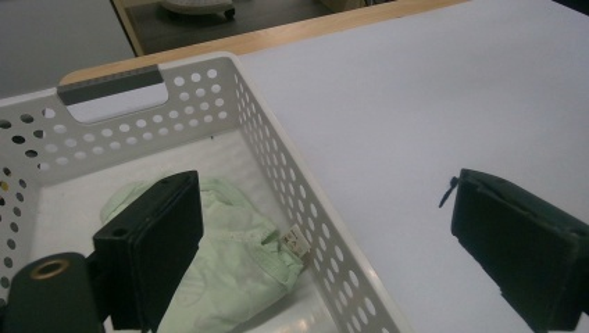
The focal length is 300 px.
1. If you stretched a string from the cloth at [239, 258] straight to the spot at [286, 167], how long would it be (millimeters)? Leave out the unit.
69
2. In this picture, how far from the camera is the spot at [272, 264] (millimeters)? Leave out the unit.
192
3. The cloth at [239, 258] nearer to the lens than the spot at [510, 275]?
No
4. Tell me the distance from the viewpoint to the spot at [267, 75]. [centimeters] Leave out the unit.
38.6
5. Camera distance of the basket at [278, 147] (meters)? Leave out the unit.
0.210
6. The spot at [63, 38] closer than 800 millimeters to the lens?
No
